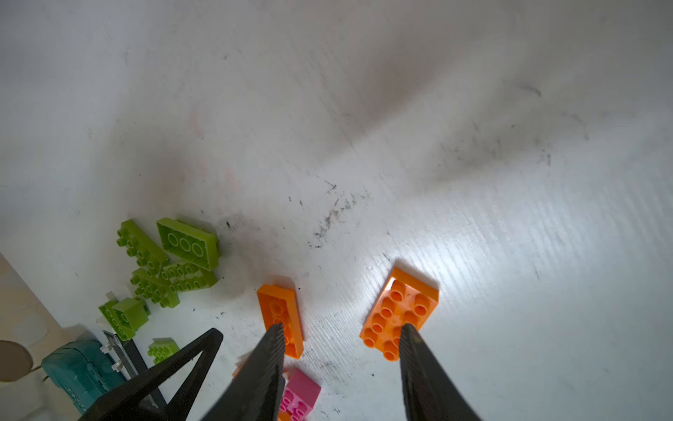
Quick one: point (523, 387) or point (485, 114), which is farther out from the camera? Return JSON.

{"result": "point (523, 387)"}

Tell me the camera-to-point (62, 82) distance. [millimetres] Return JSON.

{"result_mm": 225}

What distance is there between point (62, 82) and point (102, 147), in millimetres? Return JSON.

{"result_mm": 63}

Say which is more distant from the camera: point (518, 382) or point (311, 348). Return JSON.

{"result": "point (311, 348)"}

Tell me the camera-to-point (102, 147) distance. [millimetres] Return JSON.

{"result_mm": 235}

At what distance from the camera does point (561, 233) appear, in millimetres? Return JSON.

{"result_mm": 120}

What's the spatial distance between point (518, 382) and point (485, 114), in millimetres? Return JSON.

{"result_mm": 163}

